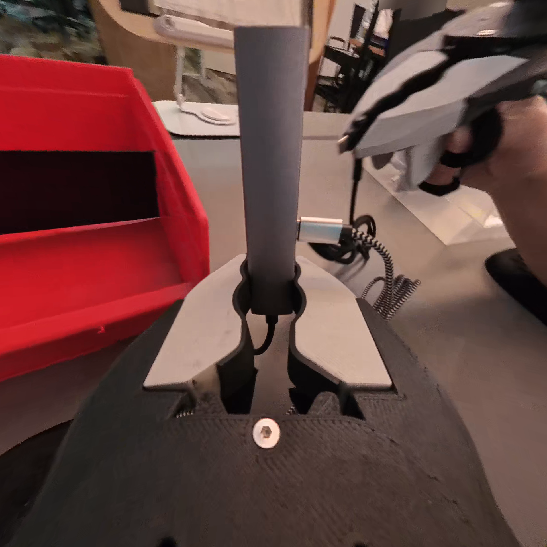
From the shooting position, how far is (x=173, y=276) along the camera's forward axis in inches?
8.65

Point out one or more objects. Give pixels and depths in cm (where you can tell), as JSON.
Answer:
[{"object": "red divided bin", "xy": [89, 236], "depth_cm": 22.9}, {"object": "silver-plugged braided cable", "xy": [321, 230]}, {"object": "grey table", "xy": [444, 325], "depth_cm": 24.7}, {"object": "dark grey hub", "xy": [271, 153], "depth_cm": 7.9}]

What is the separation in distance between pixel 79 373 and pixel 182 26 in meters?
0.42

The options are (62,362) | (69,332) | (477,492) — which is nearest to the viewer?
(477,492)

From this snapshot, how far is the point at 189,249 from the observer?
16.8 centimetres

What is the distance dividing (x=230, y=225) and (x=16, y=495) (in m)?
0.25

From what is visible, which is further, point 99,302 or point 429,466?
point 99,302

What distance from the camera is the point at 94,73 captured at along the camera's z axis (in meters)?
0.25

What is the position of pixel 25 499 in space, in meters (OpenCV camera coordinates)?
(-0.115, 0.105, 0.107)

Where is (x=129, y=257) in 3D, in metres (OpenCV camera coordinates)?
(-0.140, -0.015, 0.222)

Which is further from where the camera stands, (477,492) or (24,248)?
(24,248)

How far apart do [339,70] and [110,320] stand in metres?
2.98

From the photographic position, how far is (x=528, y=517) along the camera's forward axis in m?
0.15

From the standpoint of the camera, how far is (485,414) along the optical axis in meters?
0.19

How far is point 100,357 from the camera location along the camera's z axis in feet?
0.55

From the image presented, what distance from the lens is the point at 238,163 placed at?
15.15 inches

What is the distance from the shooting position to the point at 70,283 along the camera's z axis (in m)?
0.20

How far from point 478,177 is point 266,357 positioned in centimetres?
25.6
